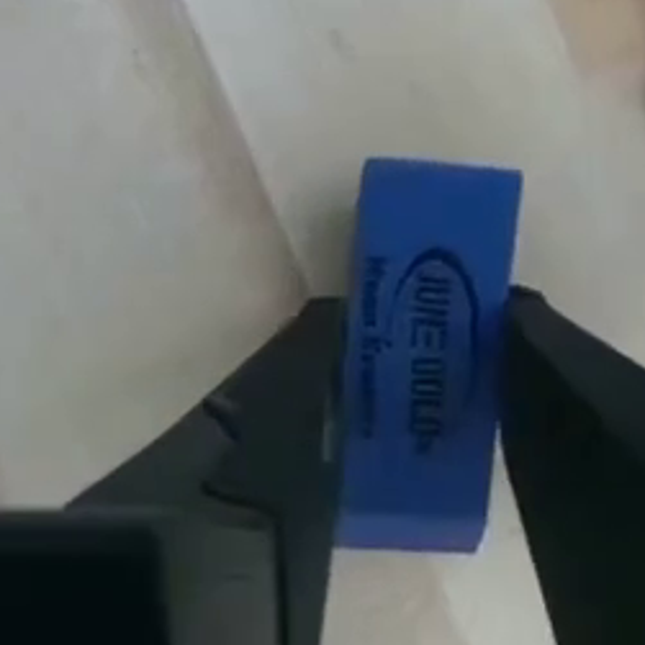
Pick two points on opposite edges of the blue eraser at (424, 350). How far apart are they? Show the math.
True size ~ 4.4 cm
Edges: (405, 551), (442, 162)
Size in pixels = sqrt((442 - 405)**2 + (551 - 162)**2) = 391 px
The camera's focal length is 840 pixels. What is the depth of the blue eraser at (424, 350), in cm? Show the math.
Distance from the camera = focal length * true size / size in pixels = 840 * 4.4 / 391 = 9.5 cm
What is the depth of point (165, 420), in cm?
10.8
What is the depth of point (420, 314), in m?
0.095
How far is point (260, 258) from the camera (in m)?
0.108
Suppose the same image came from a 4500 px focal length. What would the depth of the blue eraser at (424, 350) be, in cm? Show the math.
Distance from the camera = focal length * true size / size in pixels = 4500 * 4.4 / 391 = 50.6 cm
